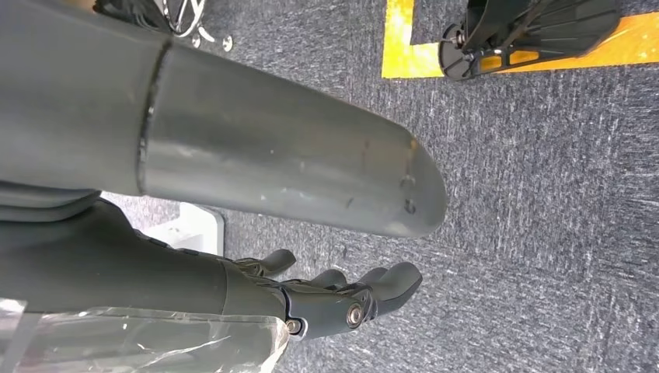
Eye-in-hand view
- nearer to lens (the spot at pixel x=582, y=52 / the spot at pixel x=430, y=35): The spot at pixel x=582, y=52
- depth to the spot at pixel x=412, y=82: 66.3 centimeters
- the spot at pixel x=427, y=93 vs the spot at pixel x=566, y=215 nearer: The spot at pixel x=566, y=215
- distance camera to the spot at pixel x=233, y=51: 107.6 centimeters
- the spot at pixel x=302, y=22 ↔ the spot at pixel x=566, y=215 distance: 72.7 centimeters
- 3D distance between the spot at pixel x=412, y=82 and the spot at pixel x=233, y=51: 67.0 centimeters
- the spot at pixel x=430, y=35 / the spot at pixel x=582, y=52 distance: 25.4 centimeters
